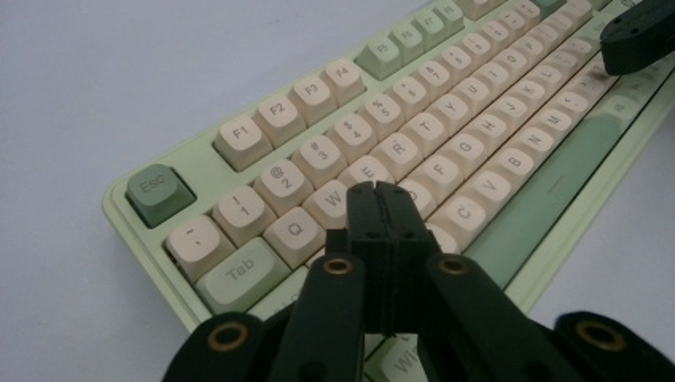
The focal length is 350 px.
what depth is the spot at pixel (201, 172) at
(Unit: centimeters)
13.6cm
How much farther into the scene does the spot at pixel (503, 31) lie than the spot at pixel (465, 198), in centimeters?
5.8cm
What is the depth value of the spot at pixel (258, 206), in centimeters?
12.3cm
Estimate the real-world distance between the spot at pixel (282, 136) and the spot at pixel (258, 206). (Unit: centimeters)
3.6cm
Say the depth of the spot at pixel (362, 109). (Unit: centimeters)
15.2cm
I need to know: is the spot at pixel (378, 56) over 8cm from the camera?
Yes
